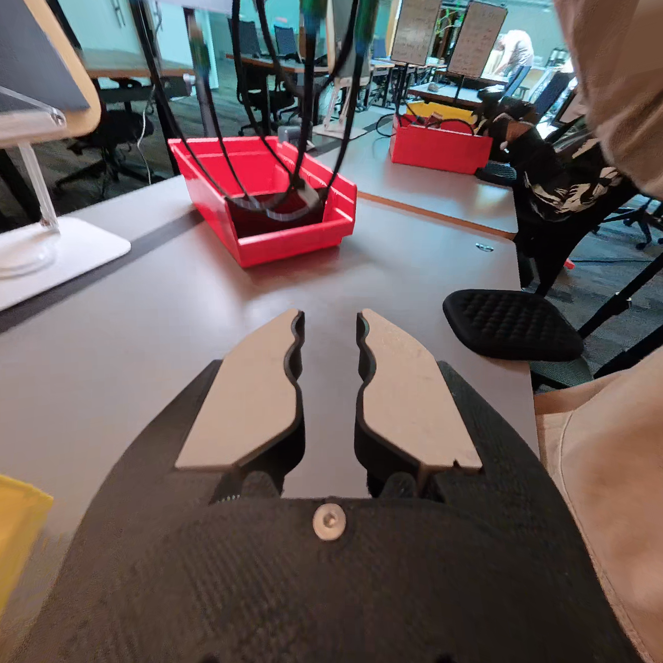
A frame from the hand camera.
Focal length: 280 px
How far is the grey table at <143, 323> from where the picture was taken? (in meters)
About 0.333 meters
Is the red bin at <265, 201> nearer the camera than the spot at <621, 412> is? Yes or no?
No
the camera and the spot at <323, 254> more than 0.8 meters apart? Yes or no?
No
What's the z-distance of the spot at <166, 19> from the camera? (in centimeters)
About 396.9 centimeters
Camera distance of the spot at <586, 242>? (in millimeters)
About 2409 millimeters
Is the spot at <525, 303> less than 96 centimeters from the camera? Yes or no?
Yes
